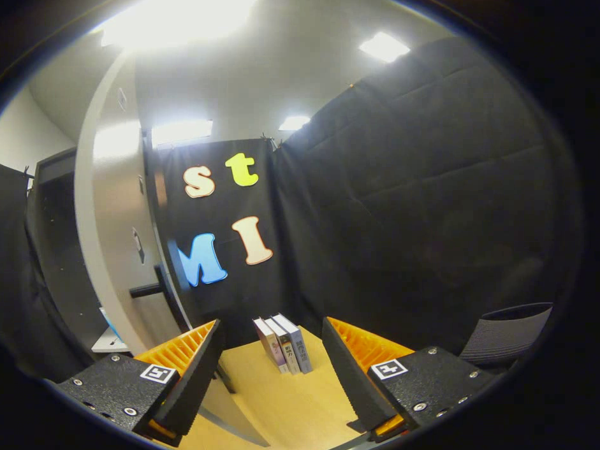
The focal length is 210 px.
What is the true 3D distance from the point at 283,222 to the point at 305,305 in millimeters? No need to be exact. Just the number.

610

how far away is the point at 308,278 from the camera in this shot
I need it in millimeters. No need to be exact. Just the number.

1199

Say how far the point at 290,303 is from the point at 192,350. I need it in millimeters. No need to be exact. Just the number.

1205

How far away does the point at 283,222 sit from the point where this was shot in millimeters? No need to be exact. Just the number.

1314

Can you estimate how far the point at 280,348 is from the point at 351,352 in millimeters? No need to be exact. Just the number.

517

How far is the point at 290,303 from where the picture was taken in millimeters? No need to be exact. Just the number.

1197

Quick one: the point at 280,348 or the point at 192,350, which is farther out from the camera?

point at 280,348

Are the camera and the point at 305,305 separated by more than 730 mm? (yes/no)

Yes.

